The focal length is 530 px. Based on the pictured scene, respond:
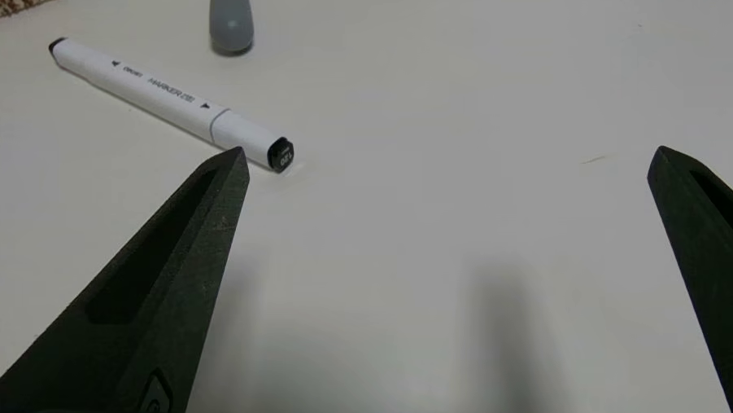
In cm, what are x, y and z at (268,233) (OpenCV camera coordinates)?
(-3.9, 1.1, 21.5)

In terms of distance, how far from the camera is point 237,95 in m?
0.27

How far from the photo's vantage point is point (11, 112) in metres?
0.27

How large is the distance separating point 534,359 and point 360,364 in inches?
2.32

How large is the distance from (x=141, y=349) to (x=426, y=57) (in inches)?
9.79

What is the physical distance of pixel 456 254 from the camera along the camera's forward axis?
0.21 m

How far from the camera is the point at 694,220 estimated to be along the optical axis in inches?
4.00

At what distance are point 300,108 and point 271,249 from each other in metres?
0.09

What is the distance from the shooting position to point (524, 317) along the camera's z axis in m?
0.19

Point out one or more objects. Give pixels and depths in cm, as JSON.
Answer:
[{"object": "white marker", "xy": [169, 103], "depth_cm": 25.2}]

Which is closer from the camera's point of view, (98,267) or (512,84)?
(98,267)

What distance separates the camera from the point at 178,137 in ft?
0.83

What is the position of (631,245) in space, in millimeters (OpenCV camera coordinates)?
(107, 16, 207)

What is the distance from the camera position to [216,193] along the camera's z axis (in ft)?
0.36

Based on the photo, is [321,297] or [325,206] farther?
[325,206]

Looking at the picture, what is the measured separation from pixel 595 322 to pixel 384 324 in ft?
0.25

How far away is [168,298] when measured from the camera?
0.09 m

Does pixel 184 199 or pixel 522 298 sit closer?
pixel 184 199
